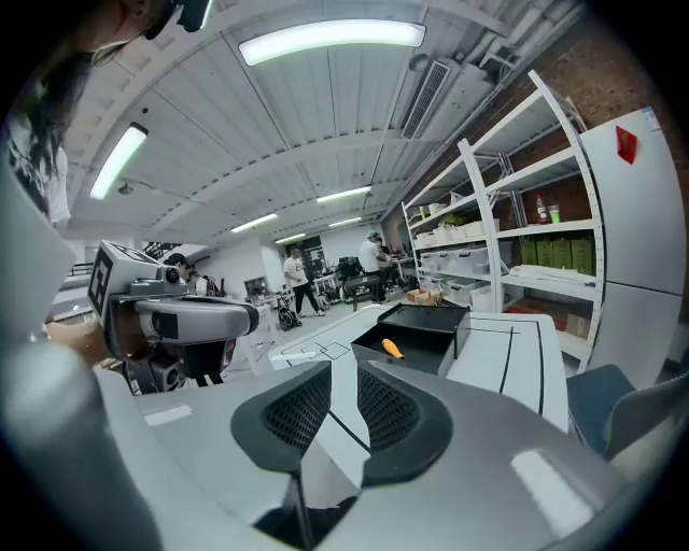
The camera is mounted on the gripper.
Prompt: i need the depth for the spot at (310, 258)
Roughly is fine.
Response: around 531 cm

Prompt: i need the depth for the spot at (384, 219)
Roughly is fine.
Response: around 542 cm

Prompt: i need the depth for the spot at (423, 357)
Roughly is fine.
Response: around 36 cm

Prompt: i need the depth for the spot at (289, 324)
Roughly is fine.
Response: around 311 cm

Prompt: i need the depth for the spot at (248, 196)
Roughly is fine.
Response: around 289 cm

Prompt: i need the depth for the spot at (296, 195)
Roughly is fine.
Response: around 359 cm

